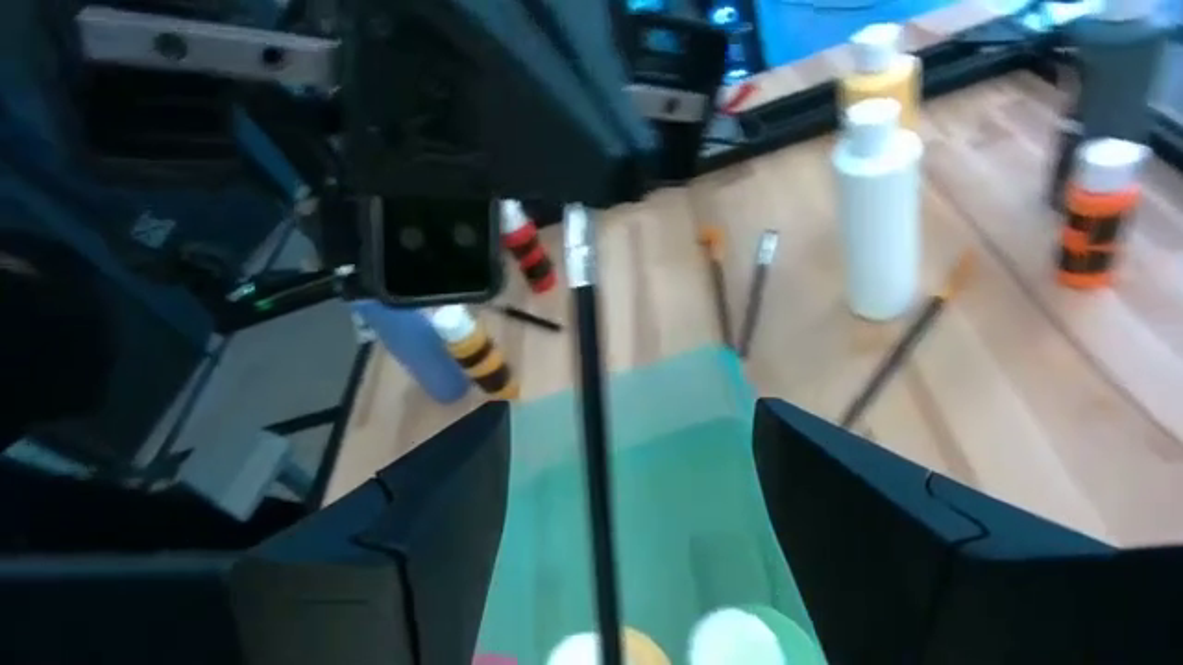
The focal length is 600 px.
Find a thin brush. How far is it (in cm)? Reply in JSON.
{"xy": [963, 268], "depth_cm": 45.3}
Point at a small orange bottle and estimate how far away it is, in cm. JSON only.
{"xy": [1102, 196], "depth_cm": 36.0}
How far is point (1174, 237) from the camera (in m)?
0.408
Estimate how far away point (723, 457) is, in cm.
42.0
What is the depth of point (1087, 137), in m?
0.409
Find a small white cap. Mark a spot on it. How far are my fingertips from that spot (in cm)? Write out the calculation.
Where the fingertips would meet: pixel (647, 430), depth ≈ 10.9 cm
Small white cap: pixel (1111, 157), depth ≈ 34.9 cm
Ahead = object depth - fingertip depth = 34.9 - 10.9 = 24.0 cm
Right of the fingertips ≈ 29.7 cm
Down from the fingertips ≈ -11.8 cm
Total distance = √(ahead² + right² + down²) = √(24.0² + 29.7² + (-11.8)²) = 40.0 cm
